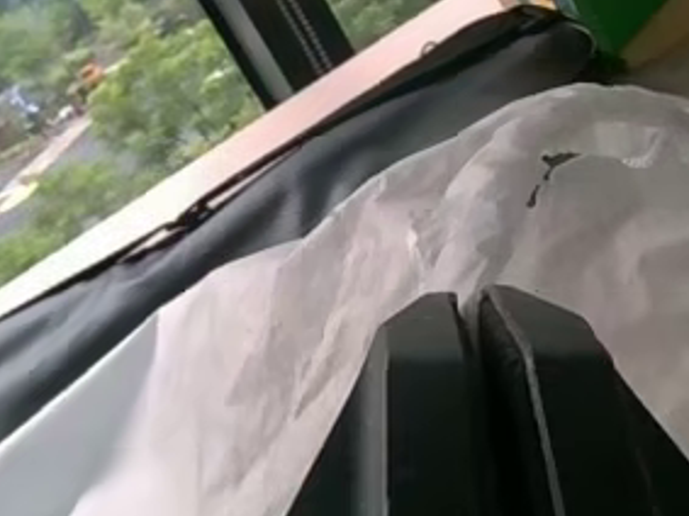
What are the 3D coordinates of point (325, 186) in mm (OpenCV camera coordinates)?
(-8, -29, 397)

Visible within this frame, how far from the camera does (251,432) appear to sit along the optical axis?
0.473 feet

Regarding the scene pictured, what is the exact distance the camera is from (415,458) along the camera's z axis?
0.227 ft

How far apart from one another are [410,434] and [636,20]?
1.131 ft

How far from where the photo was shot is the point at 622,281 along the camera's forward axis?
124 millimetres

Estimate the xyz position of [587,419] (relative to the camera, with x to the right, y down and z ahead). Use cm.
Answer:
(1.8, 1.2, 7.1)

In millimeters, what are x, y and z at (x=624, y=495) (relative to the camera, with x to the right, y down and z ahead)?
(19, 16, 65)

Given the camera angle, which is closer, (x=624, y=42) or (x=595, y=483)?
(x=595, y=483)

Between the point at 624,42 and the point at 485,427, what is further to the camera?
the point at 624,42

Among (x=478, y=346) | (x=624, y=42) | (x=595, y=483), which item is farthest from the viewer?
(x=624, y=42)

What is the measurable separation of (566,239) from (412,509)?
0.225 feet

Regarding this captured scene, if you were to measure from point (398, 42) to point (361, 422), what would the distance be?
0.484 m

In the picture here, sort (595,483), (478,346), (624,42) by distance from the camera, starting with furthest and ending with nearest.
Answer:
(624,42) > (478,346) > (595,483)

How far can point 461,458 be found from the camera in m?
0.069

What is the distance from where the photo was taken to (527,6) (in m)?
0.412

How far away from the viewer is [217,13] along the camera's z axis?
99.8 centimetres

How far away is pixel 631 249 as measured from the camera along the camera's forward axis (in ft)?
0.413

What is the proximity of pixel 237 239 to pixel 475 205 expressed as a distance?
28.7 cm

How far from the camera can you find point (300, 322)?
0.480 feet

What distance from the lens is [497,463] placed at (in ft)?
0.242
